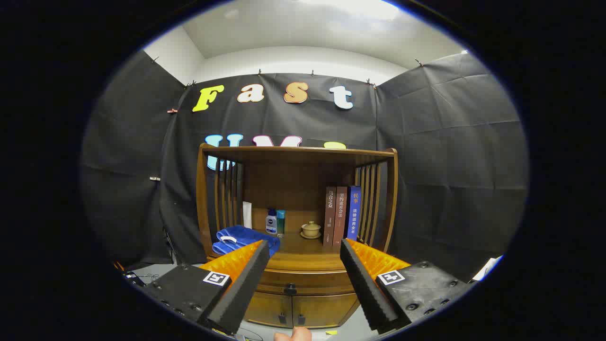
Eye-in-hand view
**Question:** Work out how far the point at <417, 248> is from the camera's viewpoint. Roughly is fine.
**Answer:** approx. 0.69 meters

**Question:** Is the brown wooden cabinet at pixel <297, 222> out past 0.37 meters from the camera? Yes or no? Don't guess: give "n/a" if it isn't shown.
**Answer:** yes

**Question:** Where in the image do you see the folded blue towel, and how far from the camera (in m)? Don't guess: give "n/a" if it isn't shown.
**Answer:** <244, 239>, 0.43 meters

